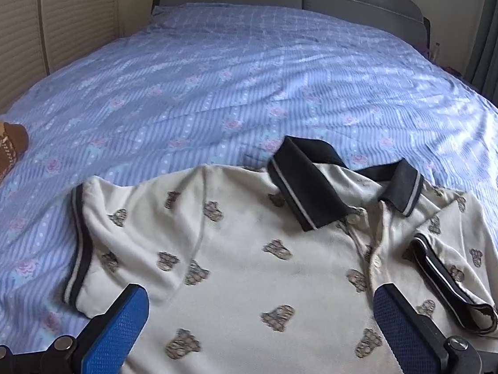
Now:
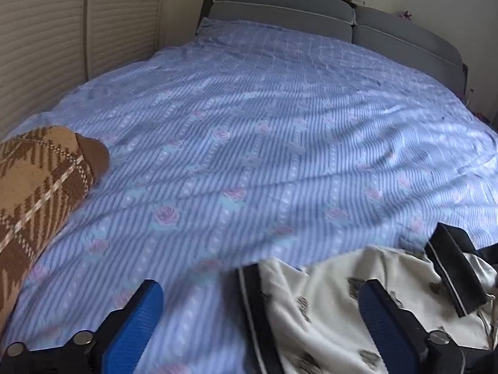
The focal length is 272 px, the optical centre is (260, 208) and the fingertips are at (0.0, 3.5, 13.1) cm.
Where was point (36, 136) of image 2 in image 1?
out of view
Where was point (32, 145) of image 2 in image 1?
out of view
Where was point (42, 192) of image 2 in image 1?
out of view
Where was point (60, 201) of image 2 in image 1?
out of view
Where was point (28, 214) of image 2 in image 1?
out of view
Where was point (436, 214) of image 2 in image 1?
[300, 133]
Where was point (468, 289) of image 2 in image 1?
[319, 200]
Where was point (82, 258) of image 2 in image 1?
[1, 204]
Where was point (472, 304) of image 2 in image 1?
[326, 217]
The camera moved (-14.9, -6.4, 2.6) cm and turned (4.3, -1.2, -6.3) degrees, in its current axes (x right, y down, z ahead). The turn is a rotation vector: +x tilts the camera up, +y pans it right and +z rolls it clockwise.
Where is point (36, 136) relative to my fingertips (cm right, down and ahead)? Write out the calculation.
In image 1: out of view, so can't triangulate
Estimated depth ≈ 20.5 cm
Right of the camera ≈ -23.5 cm
Down from the camera ≈ -7.5 cm
From the fingertips = (right, down, depth) - fingertips = (-23.5, -7.5, 20.5) - (0.0, 3.5, 13.1) = (-23.5, -11.0, 7.4) cm
Between the fingers? no
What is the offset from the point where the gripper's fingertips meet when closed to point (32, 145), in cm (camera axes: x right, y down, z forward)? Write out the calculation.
In image 1: out of view, so can't triangulate
Estimated depth ≈ 19.5 cm
Right of the camera ≈ -22.7 cm
Down from the camera ≈ -6.2 cm
From the fingertips = (right, down, depth) - fingertips = (-22.7, -6.2, 19.5) - (0.0, 3.5, 13.1) = (-22.7, -9.7, 6.4) cm
Between the fingers? no
